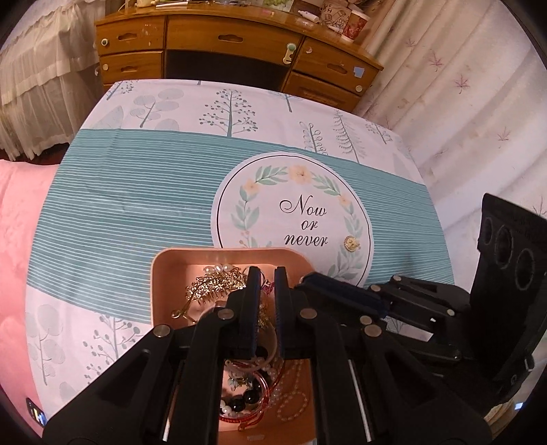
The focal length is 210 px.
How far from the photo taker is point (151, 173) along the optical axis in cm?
20.8

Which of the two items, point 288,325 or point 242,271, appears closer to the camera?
point 288,325

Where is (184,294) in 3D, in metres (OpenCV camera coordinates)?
(-0.074, 0.069, 0.163)

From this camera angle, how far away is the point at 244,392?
0.13 metres

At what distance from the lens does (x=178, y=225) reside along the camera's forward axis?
19.3 cm

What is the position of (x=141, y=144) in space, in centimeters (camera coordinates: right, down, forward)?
(-16.0, -8.8, 21.9)

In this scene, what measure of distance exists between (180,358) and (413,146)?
29.17 inches

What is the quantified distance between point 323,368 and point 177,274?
150 millimetres

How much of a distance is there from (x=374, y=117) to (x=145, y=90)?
788 millimetres

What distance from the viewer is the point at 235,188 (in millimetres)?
230

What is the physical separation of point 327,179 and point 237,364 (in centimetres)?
24.1

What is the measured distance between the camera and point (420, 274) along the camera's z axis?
0.26 metres

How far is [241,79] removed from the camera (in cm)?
70.2

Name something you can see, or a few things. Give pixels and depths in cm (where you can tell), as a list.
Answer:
- small red-and-silver earring (267, 287): 18.9 cm
- pink tray (171, 274): 15.7 cm
- gold brooch (351, 244): 24.1 cm
- teal band (137, 212)
- pink quilt (16, 222)
- gold hair comb (211, 285): 16.8 cm

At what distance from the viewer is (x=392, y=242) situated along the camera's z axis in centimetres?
26.4

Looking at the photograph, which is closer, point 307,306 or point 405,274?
point 307,306

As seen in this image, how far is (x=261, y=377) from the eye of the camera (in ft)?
0.43
